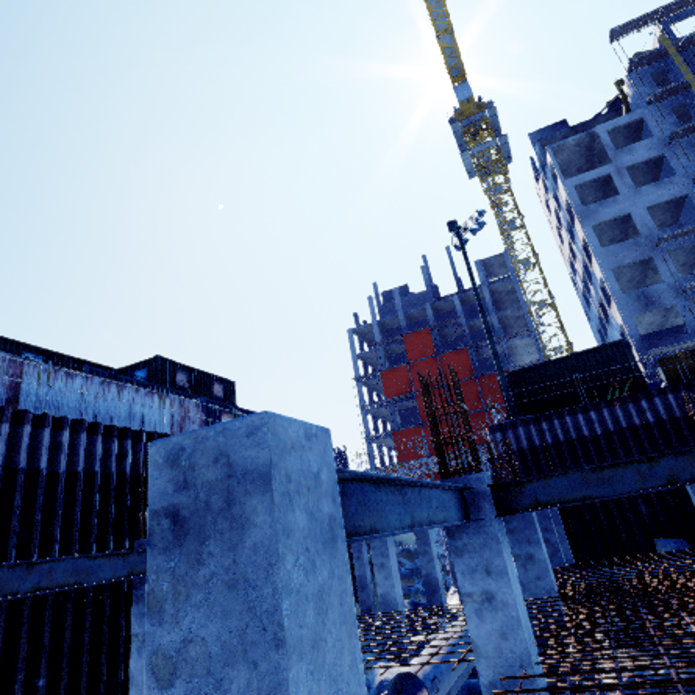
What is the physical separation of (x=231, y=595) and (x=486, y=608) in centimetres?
507

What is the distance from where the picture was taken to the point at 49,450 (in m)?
11.9

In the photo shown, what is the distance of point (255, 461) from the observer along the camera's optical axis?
6.60 ft

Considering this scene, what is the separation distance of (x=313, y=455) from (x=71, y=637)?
12.2m

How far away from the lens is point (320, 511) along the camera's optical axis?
89.1 inches

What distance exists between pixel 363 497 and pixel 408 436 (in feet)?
202

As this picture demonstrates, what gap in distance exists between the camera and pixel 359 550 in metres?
27.1

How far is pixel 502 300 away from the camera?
7178 cm

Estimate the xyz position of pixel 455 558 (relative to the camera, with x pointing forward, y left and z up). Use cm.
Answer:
(635, -128, -248)

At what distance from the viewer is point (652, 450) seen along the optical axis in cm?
2084

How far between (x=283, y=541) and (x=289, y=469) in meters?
0.28

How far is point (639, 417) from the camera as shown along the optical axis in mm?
21308

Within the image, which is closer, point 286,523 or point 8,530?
point 286,523

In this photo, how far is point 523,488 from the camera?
21.3 ft

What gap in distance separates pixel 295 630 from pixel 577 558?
73.7 ft

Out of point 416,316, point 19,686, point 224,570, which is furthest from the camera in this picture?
point 416,316

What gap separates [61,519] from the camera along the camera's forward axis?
11.8m

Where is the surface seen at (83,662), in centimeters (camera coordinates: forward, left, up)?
(1145, 566, -666)

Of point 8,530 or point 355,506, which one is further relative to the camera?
point 8,530

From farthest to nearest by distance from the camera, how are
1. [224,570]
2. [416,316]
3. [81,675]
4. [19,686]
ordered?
[416,316] → [81,675] → [19,686] → [224,570]

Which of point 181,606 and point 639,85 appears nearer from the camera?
point 181,606

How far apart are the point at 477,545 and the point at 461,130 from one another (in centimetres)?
6209

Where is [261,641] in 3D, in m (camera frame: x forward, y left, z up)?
(1.82, 0.30, -0.98)
